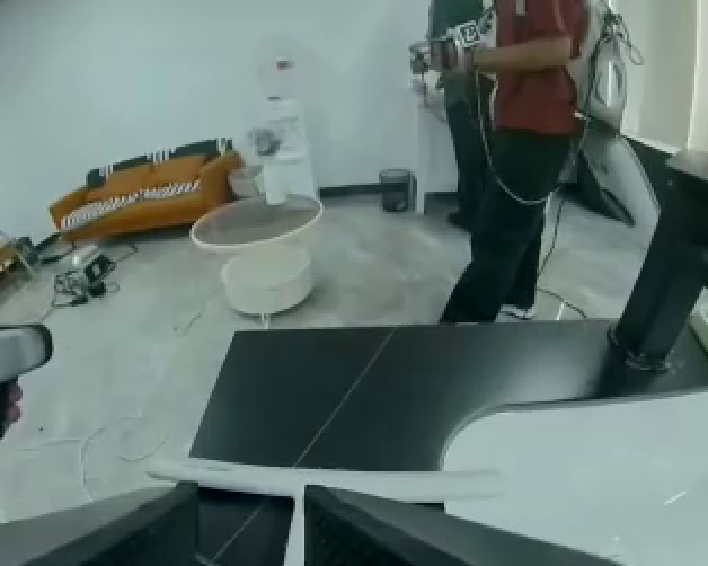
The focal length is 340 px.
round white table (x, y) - 264,246
